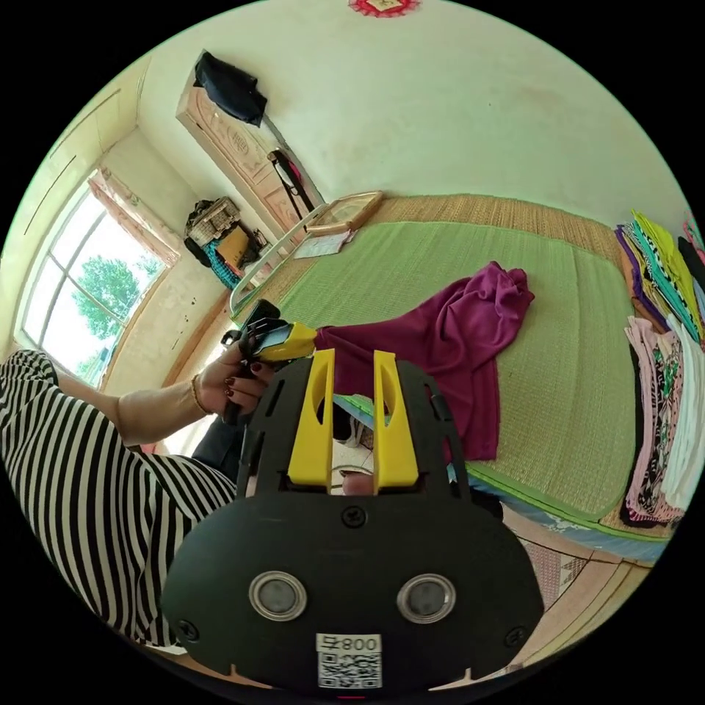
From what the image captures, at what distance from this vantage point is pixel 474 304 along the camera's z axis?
1.179 ft

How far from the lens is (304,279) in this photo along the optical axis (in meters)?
0.727

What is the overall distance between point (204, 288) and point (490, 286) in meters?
2.824

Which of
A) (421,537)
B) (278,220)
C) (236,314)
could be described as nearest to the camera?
(421,537)

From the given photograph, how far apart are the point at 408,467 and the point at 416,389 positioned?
0.122 feet

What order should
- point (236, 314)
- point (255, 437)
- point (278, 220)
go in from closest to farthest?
point (255, 437)
point (236, 314)
point (278, 220)

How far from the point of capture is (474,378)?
31.4 cm

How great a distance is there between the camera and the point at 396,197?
2.571 feet

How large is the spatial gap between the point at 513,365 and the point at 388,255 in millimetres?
472

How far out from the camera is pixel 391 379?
0.096 m

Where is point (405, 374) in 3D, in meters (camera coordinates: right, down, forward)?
(0.026, 0.008, 0.098)

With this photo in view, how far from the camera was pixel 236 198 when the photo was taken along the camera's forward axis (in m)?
1.362

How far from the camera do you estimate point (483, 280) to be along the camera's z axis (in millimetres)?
356

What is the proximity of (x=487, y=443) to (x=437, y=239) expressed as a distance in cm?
56.7

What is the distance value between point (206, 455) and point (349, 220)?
896 mm

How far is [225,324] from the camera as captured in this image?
216.5 cm

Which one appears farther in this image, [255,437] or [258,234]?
[258,234]

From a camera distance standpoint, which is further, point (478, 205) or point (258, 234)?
point (258, 234)

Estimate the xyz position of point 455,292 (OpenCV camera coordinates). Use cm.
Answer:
(22.1, -13.8, 39.3)

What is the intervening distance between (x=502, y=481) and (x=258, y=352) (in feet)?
1.212

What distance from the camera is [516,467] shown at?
21.7 centimetres

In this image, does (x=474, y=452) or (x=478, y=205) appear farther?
(x=478, y=205)

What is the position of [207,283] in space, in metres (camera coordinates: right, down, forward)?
(-1.782, -0.921, 2.081)
